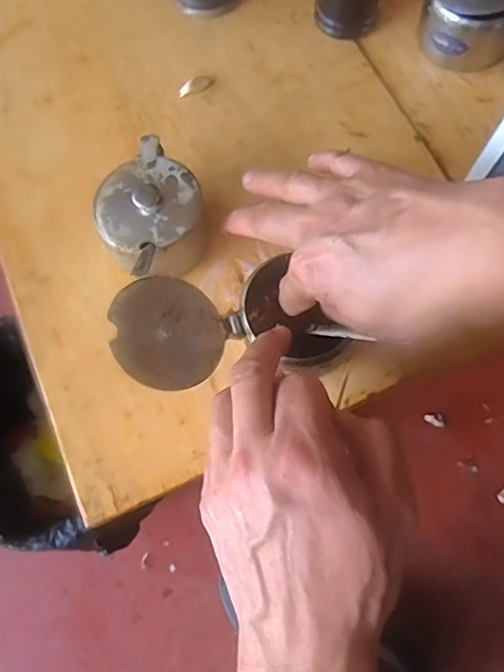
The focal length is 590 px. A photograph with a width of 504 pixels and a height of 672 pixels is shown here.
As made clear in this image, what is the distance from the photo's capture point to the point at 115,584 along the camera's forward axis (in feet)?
2.527

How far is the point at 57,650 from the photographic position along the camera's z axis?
76.5 centimetres

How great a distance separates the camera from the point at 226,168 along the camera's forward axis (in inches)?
17.63

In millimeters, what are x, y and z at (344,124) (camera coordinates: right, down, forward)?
(73, -167, 456)

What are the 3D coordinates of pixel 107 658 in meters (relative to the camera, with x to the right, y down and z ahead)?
(-0.181, 0.402, 0.755)

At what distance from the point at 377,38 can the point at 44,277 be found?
33.4 cm

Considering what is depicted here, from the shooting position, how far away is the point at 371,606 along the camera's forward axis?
0.256m

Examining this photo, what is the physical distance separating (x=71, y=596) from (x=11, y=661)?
0.348 ft

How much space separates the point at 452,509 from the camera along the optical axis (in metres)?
0.810

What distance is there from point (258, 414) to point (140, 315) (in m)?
0.103

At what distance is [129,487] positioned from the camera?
0.381 m

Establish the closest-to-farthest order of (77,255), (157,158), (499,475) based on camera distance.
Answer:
1. (157,158)
2. (77,255)
3. (499,475)

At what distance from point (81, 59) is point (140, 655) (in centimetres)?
67.7

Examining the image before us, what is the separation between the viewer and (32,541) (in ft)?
1.836

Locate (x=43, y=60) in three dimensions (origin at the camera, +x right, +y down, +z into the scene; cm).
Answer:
(-17.8, -23.6, 48.2)

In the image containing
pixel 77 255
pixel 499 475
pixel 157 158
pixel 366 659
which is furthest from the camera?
pixel 499 475

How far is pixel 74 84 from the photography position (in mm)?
474

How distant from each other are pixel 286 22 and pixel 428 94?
0.135 meters

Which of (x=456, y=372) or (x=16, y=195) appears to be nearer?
(x=16, y=195)

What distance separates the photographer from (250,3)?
0.490 metres

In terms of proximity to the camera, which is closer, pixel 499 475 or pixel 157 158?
pixel 157 158

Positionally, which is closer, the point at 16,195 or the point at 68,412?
the point at 68,412

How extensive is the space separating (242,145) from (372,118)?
10.4 cm
